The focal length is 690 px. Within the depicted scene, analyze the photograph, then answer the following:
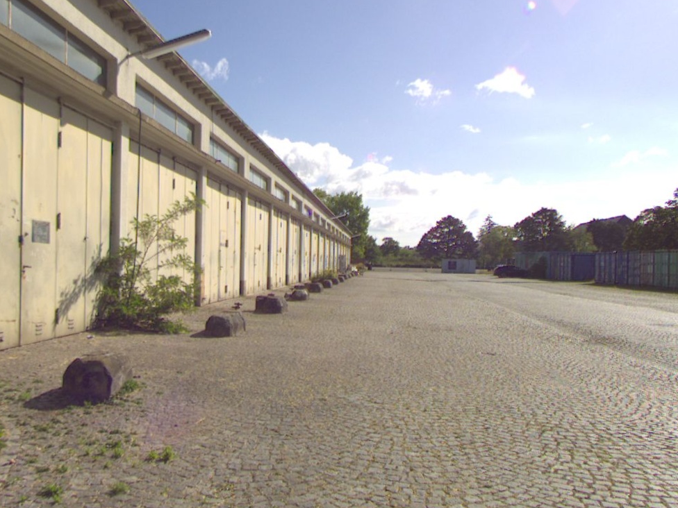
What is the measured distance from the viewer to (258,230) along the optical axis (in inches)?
1098

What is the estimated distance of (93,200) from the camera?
37.7ft

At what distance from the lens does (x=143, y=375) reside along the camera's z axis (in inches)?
294

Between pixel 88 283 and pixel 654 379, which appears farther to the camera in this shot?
pixel 88 283

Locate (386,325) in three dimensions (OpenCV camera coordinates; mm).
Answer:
(1022, 1546, 15802)

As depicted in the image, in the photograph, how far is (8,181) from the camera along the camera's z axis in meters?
8.72

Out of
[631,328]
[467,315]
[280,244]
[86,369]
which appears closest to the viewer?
[86,369]

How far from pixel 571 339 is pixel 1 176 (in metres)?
12.1

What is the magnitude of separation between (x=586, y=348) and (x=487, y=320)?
17.5 ft

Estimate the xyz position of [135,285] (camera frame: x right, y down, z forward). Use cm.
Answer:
(-386, 57, 1270)

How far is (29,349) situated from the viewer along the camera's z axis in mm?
8931

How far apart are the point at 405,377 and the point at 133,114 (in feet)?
24.3

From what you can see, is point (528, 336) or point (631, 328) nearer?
point (528, 336)

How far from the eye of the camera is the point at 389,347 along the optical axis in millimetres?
11559

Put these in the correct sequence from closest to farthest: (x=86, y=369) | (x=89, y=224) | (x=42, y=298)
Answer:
1. (x=86, y=369)
2. (x=42, y=298)
3. (x=89, y=224)

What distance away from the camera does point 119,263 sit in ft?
40.6

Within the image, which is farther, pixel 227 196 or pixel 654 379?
pixel 227 196

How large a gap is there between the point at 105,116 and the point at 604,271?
56.9 meters

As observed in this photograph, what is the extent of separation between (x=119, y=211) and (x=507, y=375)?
7.34 metres

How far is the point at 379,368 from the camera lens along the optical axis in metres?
9.21

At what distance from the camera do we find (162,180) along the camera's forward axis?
50.5 feet

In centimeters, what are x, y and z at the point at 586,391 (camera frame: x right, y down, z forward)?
(284, 154, 850)

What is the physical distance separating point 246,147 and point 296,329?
1223cm
